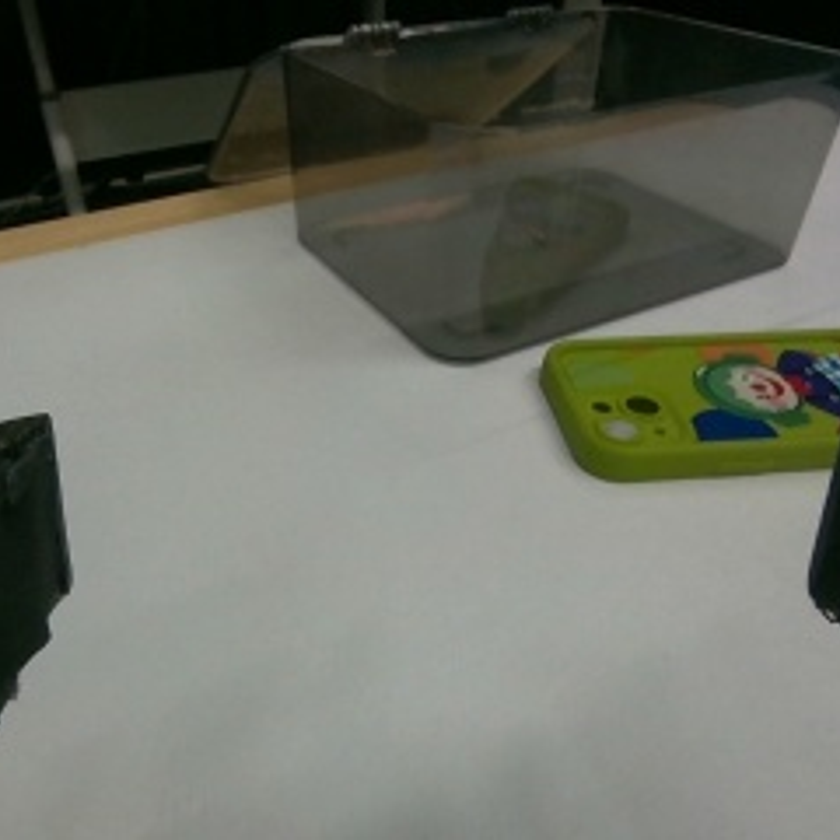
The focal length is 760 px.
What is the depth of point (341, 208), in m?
0.356
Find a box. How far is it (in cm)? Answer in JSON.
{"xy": [554, 162], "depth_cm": 28.2}
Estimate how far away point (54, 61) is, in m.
1.514
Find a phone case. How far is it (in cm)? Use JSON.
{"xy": [736, 404], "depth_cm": 28.2}
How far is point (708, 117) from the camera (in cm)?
30.8
